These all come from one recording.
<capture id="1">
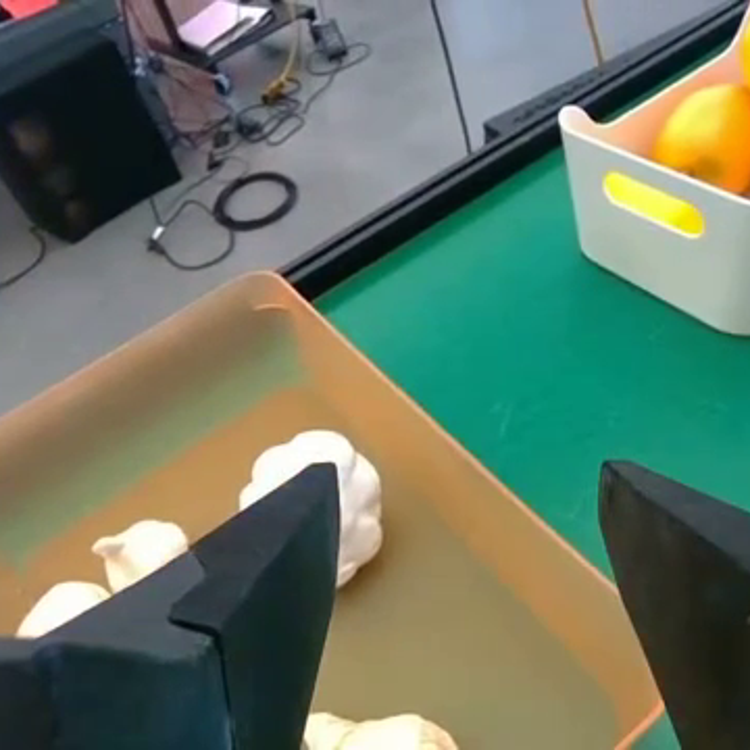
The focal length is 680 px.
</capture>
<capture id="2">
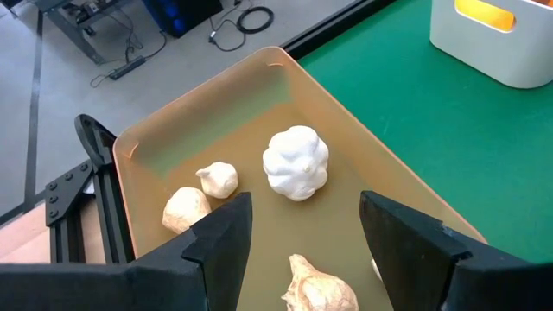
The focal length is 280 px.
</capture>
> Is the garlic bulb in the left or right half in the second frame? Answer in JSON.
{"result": "left"}
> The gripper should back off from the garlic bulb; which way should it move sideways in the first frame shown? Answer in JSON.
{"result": "right"}
